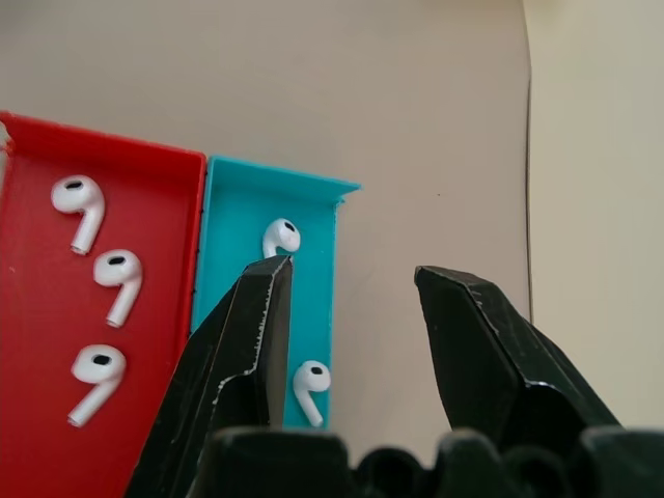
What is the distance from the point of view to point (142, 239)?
0.185m

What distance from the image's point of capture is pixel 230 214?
0.659ft

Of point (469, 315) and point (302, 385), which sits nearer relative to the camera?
point (469, 315)

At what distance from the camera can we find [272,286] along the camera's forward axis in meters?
0.076

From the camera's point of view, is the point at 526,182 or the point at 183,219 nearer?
the point at 183,219

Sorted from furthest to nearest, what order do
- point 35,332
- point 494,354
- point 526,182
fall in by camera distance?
point 526,182 → point 35,332 → point 494,354

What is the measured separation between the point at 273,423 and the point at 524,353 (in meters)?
0.042

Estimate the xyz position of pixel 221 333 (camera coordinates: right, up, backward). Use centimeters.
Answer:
(-1.7, -1.4, -6.7)

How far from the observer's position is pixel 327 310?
217 mm

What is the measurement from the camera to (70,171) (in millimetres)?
178

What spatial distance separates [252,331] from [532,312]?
277 millimetres

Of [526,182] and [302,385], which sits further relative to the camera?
[526,182]

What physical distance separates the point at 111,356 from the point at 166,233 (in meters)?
0.057

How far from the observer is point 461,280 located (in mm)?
81

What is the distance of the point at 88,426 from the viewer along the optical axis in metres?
0.166

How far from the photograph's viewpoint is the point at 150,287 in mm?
184

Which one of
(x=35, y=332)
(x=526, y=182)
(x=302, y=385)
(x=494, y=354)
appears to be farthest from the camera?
(x=526, y=182)

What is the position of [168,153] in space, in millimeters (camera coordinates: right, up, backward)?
(-65, 39, -168)

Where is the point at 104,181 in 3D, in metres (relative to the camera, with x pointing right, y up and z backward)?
(-0.100, 0.030, -0.183)

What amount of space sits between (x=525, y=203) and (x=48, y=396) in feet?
1.031

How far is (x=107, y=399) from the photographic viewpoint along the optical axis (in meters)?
0.170

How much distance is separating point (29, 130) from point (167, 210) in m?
0.060

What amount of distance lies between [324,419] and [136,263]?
11.7 cm
